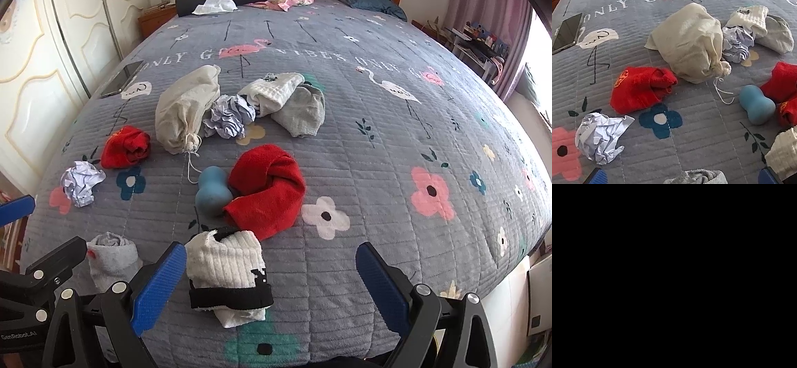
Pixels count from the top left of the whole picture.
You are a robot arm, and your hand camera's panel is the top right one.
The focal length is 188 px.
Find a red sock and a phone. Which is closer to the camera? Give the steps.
Red sock: at (640, 87), depth ≈ 23.3 cm
Phone: at (567, 33), depth ≈ 39.7 cm
Depths: 23.3 < 39.7
Closer to the camera: red sock
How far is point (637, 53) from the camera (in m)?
0.320
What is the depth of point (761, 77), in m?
0.275
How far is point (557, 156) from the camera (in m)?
0.238
